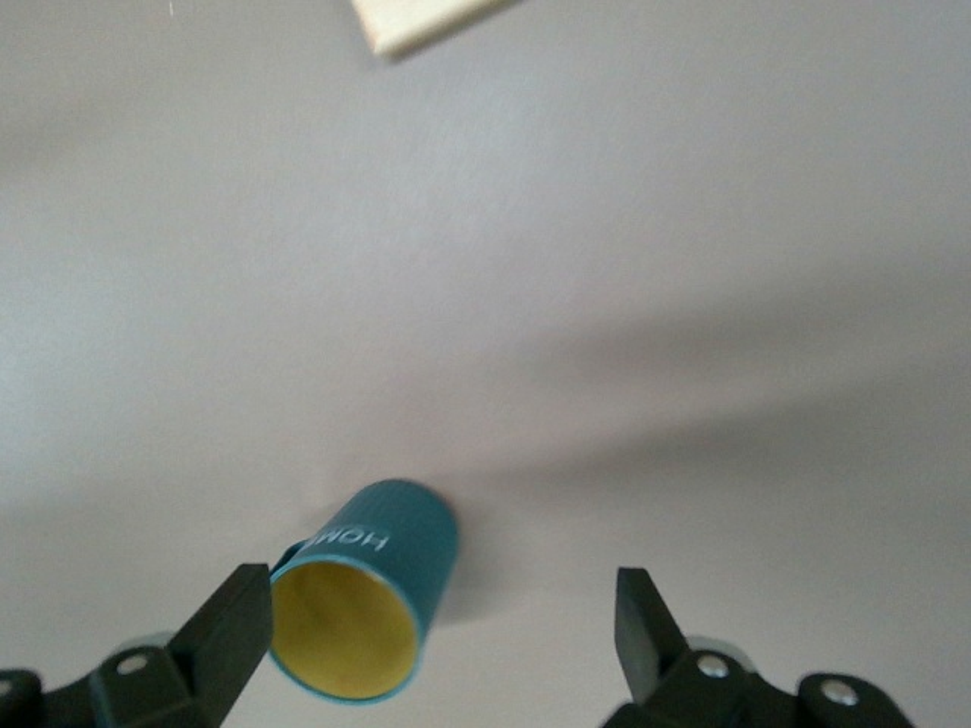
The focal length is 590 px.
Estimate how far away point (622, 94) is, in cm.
29.4
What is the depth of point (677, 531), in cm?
33.9
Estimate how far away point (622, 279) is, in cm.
31.4
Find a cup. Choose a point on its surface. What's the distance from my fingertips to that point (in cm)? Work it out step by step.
Where the fingertips would meet: pixel (450, 580), depth ≈ 16.4 cm
Cup: pixel (396, 575), depth ≈ 27.3 cm
Forward = object depth - fingertip depth = 27.3 - 16.4 = 10.9 cm
Right of the fingertips ≈ -3.2 cm
Down from the fingertips ≈ 3.8 cm
Distance = √(forward² + right² + down²) = √(10.9² + (-3.2)² + 3.8²) = 12.0 cm
